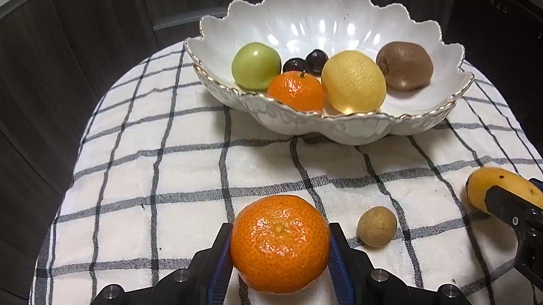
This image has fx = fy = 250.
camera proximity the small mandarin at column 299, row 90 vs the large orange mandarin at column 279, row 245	the large orange mandarin
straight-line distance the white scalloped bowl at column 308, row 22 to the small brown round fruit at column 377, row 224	29.4 centimeters
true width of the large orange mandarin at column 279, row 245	4.1 centimeters
